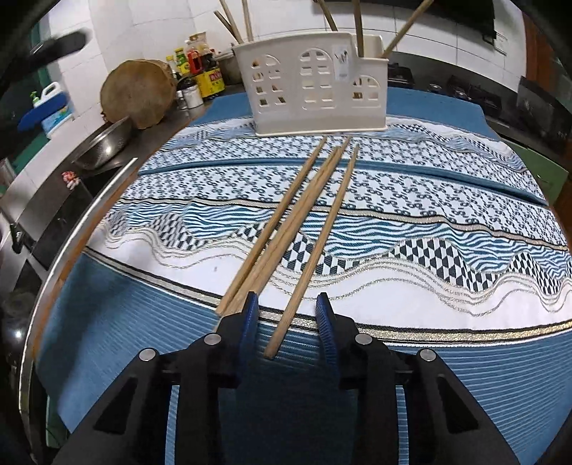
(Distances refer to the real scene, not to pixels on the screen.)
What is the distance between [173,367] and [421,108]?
48.6 centimetres

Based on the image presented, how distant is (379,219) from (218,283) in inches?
5.40

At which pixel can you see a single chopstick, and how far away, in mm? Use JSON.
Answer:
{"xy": [318, 247], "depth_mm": 162}

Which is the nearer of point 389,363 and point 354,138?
point 389,363

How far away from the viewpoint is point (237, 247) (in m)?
0.176

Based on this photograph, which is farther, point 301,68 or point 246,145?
point 246,145

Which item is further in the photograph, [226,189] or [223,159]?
[223,159]

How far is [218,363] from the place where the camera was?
0.068m

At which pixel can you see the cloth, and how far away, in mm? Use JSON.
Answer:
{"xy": [393, 250], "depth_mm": 150}

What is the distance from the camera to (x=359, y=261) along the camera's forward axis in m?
0.150

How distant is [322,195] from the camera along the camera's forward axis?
7.71 inches

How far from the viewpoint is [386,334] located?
116 mm

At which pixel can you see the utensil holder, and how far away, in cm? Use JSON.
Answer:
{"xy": [315, 86], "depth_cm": 22.1}

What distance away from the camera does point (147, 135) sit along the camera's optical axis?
1.826 feet

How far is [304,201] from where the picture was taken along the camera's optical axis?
0.186 meters

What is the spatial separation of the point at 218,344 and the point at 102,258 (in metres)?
0.242

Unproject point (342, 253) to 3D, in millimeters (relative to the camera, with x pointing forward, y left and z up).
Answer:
(157, -42, -8)

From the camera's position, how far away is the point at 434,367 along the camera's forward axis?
54mm

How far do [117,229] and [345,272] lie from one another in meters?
0.280

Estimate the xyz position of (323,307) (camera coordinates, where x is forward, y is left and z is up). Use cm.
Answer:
(10.6, -1.9, -3.2)
